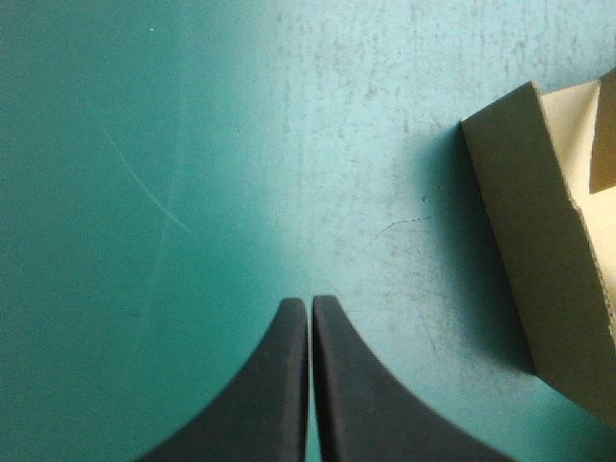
Prompt: distance the surface at [373, 406] and the surface at [128, 132]
Response: 10.6 in

Prompt: Which of these is closer to the viewer: the surface at [373, 406] or the surface at [63, 119]?
Response: the surface at [373, 406]

Prompt: Would you say the surface at [247, 144] lies more than 6.8 in from where the camera is? Answer yes or no.
Response: yes

Prompt: Estimate how far from the lens the surface at [246, 418] is.
Response: 2.7 in

Prompt: How far away from the viewer does the surface at [128, 132] sit?
Response: 11.8 in

Prompt: Estimate depth: the surface at [269, 237].
Response: 11.9 in

Prompt: Estimate the real-world distance between the surface at [63, 119] and the surface at [247, 144].
Response: 4.5 in

